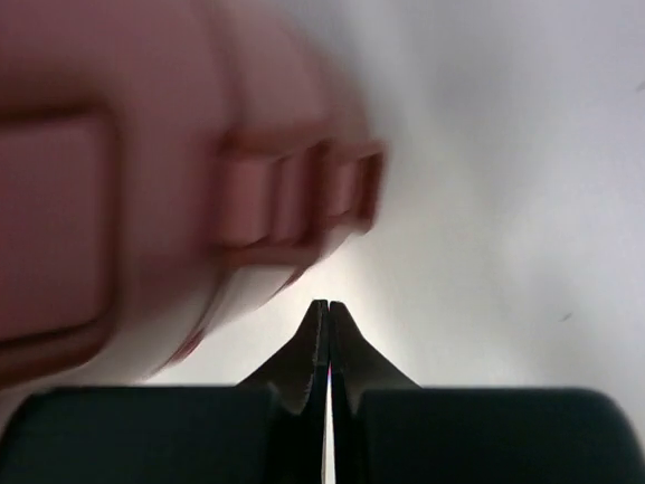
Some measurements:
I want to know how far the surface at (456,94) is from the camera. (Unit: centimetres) around 23.7cm
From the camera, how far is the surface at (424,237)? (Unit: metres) around 0.254m
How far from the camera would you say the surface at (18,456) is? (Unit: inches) around 1.2in
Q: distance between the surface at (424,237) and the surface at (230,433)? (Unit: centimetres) around 23.2cm
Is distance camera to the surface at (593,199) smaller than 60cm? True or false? true
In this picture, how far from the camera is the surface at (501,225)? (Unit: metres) around 0.239m
